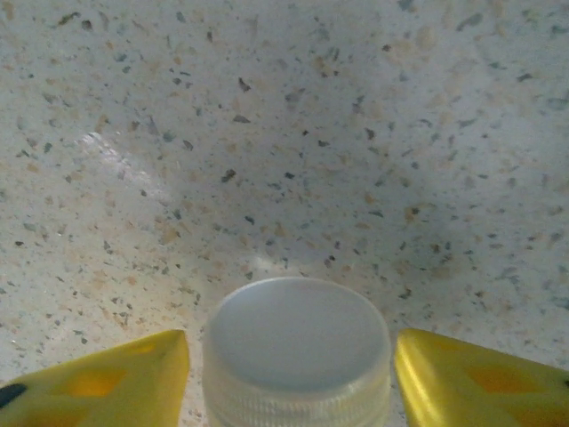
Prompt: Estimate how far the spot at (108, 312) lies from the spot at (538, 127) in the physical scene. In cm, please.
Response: 12.6 centimeters.

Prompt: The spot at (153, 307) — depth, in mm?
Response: 105 millimeters.

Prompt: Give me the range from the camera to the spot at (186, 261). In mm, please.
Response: 98 millimeters.

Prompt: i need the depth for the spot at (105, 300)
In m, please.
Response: 0.105 meters.

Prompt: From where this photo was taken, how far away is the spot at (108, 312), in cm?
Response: 10.7 centimeters.

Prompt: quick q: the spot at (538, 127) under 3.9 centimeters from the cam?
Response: No.

